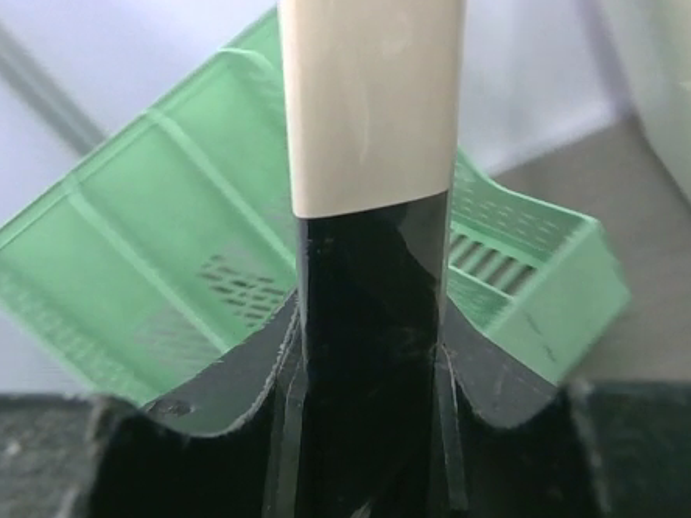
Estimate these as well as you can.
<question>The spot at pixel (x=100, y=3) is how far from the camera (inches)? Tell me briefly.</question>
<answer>In this image, the depth of the spot at pixel (x=100, y=3) is roughly 23.1 in.</answer>
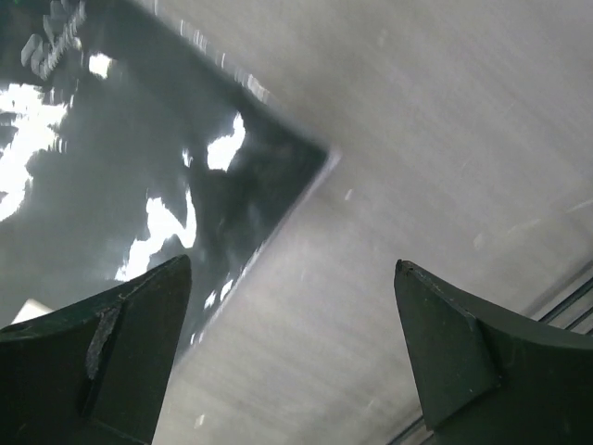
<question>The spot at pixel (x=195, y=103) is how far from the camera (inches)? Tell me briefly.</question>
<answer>In this image, the depth of the spot at pixel (x=195, y=103) is roughly 8.0 in.</answer>
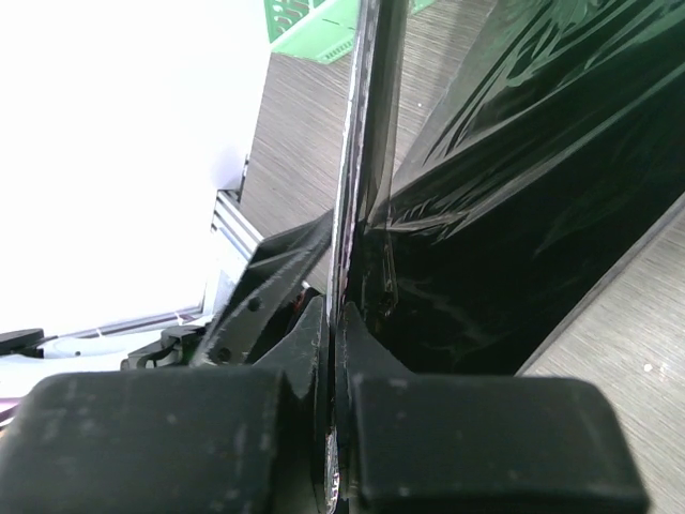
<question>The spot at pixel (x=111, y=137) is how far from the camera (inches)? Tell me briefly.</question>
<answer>In this image, the depth of the spot at pixel (x=111, y=137) is roughly 24.0 in.</answer>
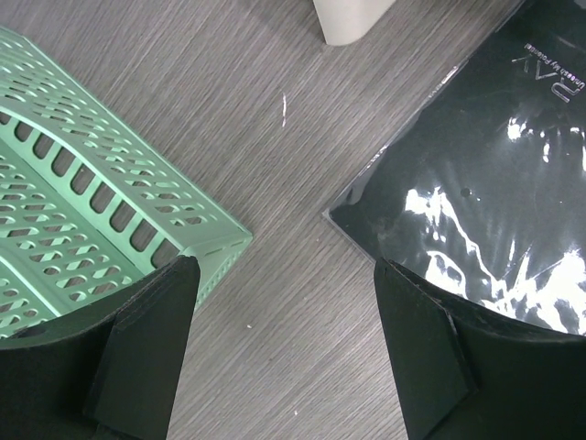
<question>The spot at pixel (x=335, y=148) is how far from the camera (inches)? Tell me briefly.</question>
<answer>In this image, the depth of the spot at pixel (x=335, y=148) is roughly 9.7 in.</answer>
